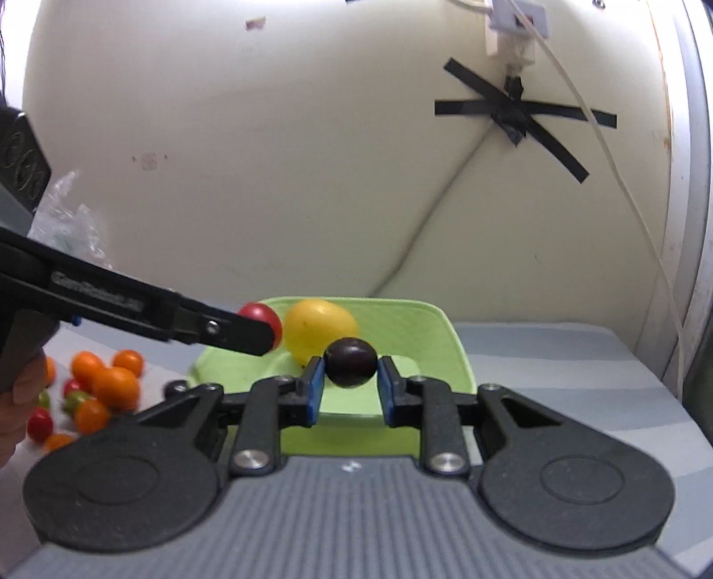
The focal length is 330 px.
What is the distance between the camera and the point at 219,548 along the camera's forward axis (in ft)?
0.11

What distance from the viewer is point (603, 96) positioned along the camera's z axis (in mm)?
264

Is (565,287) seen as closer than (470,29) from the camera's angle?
No

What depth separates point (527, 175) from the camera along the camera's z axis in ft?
1.07

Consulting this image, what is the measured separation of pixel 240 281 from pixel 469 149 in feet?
1.13

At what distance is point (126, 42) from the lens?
14.24 inches

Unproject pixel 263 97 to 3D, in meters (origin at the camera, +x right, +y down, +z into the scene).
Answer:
(-0.106, -0.236, 0.361)

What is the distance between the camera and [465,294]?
38.9 centimetres

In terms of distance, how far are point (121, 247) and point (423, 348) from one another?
0.52 meters

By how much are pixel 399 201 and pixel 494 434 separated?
33.1 cm

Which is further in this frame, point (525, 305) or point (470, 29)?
point (525, 305)

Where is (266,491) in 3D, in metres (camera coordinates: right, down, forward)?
(-0.014, 0.035, 0.048)

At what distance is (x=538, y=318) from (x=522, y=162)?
19.5cm

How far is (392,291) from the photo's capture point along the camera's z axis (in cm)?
40.9

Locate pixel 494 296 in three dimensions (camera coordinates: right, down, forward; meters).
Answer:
(0.180, 0.013, 0.381)

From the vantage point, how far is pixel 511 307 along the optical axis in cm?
37.9

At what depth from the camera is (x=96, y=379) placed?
196 mm

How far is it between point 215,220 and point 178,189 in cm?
8.3

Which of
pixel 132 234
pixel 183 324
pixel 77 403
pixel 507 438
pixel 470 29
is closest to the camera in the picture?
pixel 507 438

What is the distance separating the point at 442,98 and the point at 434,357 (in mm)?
277

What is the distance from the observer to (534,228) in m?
0.34

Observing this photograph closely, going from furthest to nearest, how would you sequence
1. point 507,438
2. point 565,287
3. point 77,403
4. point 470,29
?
point 565,287
point 470,29
point 77,403
point 507,438

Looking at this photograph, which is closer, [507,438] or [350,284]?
[507,438]
